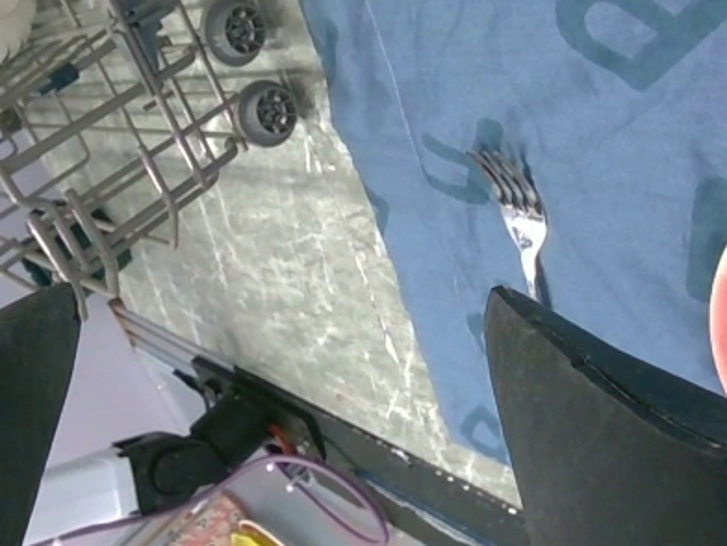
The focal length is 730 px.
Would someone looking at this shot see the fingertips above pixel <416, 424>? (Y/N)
Y

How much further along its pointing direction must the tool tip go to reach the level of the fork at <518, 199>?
12.6 centimetres

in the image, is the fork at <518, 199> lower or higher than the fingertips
higher

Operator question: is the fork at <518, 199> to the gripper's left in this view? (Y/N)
N

